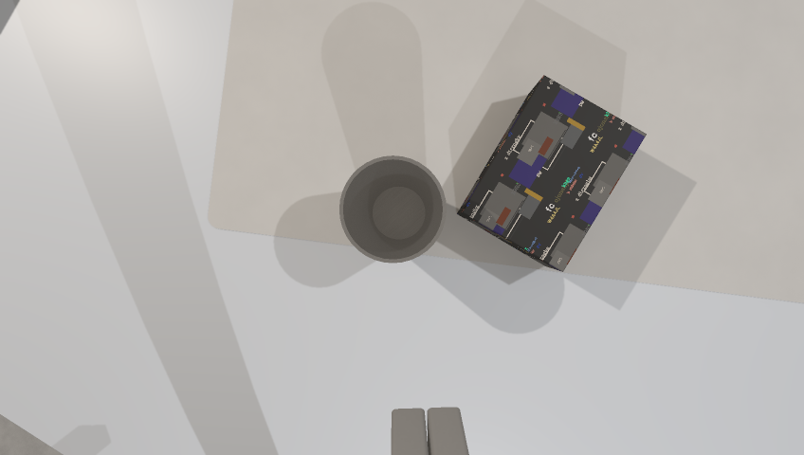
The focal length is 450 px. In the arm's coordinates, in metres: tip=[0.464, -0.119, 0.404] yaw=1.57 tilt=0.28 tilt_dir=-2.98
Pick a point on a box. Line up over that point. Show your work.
Box: pixel (551, 173)
Spot straight below the gripper: (422, 281)
Gap right in the image ≈ 0.115 m
Gap up in the image ≈ 0.097 m
Image right, in the arm's axes = (cos(yaw), sin(yaw)) = (cos(1.57), sin(1.57)) = (0.001, 1.000)
Image up, in the arm's axes = (-sin(yaw), cos(yaw)) = (-1.000, 0.001)
Move = gap right × image right + gap up × image up = 0.115 × (0.001, 1.000) + 0.097 × (-1.000, 0.001) = (-0.097, 0.115) m
Target = tip + move = (0.464, -0.119) + (-0.097, 0.115) = (0.367, -0.004) m
Length of the move = √((-0.097)² + 0.115²) = 0.150 m
Lined up already (within 0.02 m)? 0.150 ≥ 0.02, so no
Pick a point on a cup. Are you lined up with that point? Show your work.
Cup: pixel (392, 209)
Spot straight below the gripper: (422, 281)
Gap right in the image ≈ -0.027 m
Gap up in the image ≈ 0.074 m
Image right, in the arm's axes = (cos(yaw), sin(yaw)) = (cos(1.57), sin(1.57)) = (0.001, 1.000)
Image up, in the arm's axes = (-sin(yaw), cos(yaw)) = (-1.000, 0.001)
Move = gap right × image right + gap up × image up = -0.027 × (0.001, 1.000) + 0.074 × (-1.000, 0.001) = (-0.074, -0.027) m
Target = tip + move = (0.464, -0.119) + (-0.074, -0.027) = (0.390, -0.146) m
Length of the move = √((-0.074)² + (-0.027)²) = 0.079 m
Lined up (within 0.02 m)? 0.079 ≥ 0.02, so no
